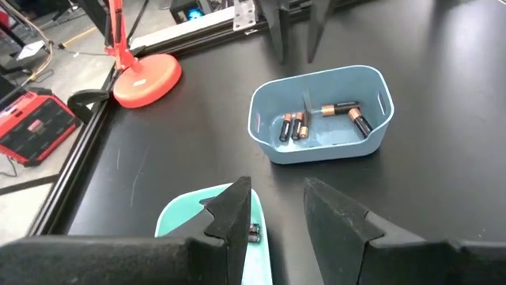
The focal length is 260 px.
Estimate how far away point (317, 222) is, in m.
0.088
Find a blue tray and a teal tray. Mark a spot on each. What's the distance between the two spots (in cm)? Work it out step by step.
Blue tray: at (352, 83), depth ≈ 30.7 cm
Teal tray: at (183, 207), depth ≈ 26.7 cm
Gap in the image plane ≈ 23.6 cm
Depth gap = 30.7 − 26.7 = 4.0 cm
Straight-line distance = √(gap in the image plane² + depth gap²) = √(23.6² + 4.0²) = 23.9 cm
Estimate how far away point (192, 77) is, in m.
0.534
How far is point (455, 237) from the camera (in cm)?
22.5
